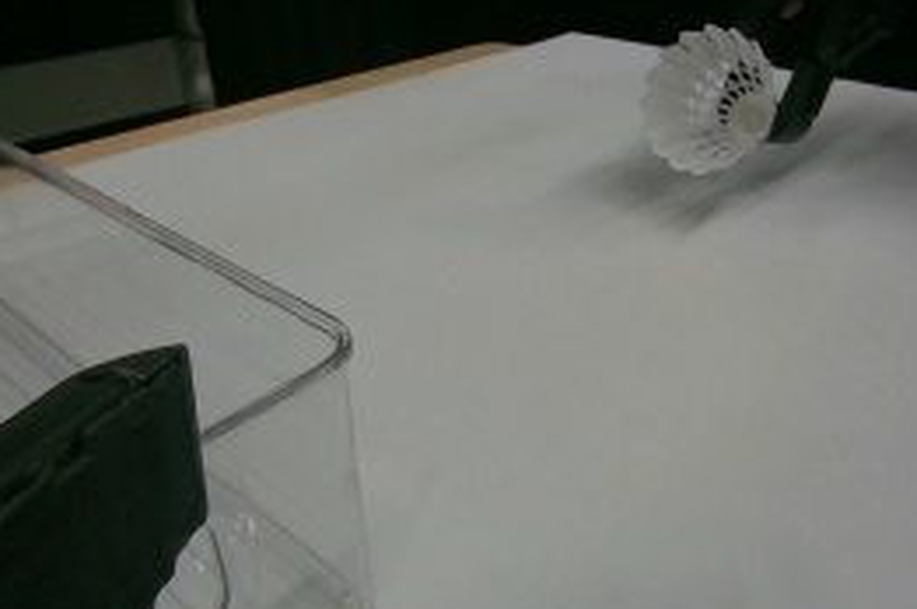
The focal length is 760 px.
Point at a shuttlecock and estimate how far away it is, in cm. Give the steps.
Location: (708, 99)
Opposite edges: (654, 153), (758, 50)
Size in the image = √((758 - 654)² + (153 - 50)²) = 146 px
Real size ≈ 7.2 cm
Depth = focal length × real size / size in the image = 760 × 7.2 / 146 = 37.5 cm
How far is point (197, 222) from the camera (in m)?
0.36
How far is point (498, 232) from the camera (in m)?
0.35
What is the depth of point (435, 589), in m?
0.18
